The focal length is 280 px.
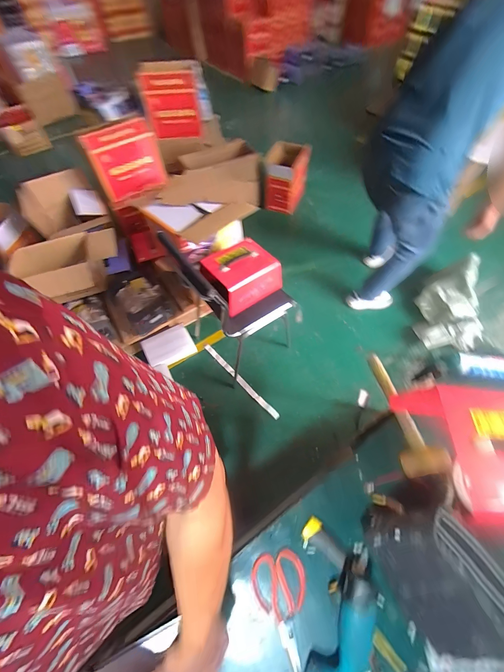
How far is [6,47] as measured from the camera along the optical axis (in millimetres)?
1495

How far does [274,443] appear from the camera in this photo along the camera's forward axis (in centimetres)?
137.4

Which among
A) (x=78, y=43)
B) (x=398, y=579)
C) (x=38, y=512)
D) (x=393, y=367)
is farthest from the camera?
(x=78, y=43)

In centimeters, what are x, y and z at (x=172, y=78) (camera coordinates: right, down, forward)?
(-46.5, -151.2, 164.9)

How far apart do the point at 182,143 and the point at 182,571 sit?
259.4cm

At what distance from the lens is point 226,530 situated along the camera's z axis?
335mm

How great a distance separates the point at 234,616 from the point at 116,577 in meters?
0.453

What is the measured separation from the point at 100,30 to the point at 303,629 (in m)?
3.091

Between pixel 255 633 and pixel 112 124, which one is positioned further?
pixel 112 124

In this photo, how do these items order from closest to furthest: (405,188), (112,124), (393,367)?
(405,188)
(112,124)
(393,367)

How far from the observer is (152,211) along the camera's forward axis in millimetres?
1303

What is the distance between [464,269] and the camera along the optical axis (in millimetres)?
1551

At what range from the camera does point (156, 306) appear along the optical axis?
148.2 centimetres

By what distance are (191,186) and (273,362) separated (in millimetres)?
1068

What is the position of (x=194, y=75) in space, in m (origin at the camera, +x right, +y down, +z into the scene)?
(-0.346, -1.568, 1.687)

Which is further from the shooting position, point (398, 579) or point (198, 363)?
point (198, 363)

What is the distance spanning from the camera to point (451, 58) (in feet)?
2.980

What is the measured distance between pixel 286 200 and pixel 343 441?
1.865 m

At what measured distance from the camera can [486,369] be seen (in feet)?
2.384

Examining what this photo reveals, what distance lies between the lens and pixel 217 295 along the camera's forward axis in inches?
36.76

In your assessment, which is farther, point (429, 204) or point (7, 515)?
point (429, 204)

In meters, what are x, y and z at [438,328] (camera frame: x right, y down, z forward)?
(1.056, -0.043, 1.580)

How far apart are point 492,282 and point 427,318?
0.522 metres
